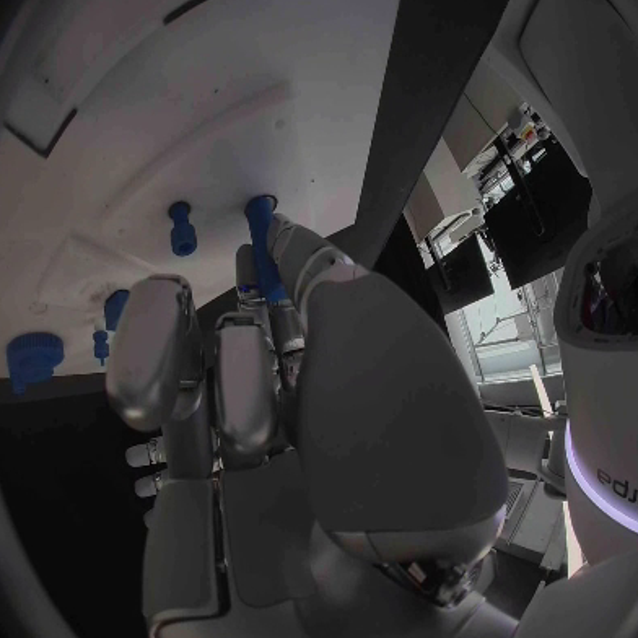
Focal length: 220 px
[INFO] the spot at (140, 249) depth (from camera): 10.5 cm
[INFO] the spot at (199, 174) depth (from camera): 8.8 cm
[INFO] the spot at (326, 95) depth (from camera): 8.5 cm
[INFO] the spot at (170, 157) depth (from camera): 7.1 cm
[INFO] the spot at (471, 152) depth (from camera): 66.6 cm
